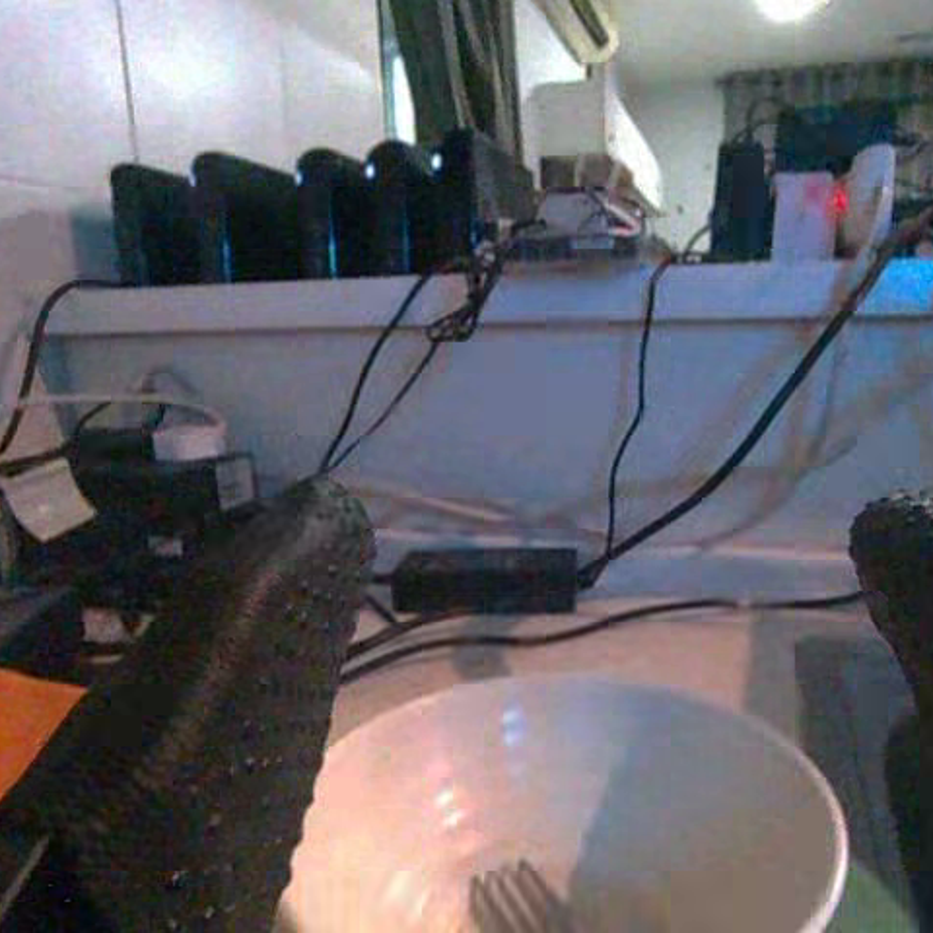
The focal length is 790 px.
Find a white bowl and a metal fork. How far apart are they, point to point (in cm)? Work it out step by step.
White bowl: pixel (665, 811), depth ≈ 27.9 cm
Metal fork: pixel (514, 898), depth ≈ 27.3 cm
Gap across the image ≈ 6.1 cm
Depth gap = 27.9 − 27.3 = 0.6 cm
Distance = √(gap across the image² + depth gap²) = √(6.1² + 0.6²) = 6.1 cm
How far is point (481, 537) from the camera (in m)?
0.596
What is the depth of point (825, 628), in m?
0.510
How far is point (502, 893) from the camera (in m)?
0.274
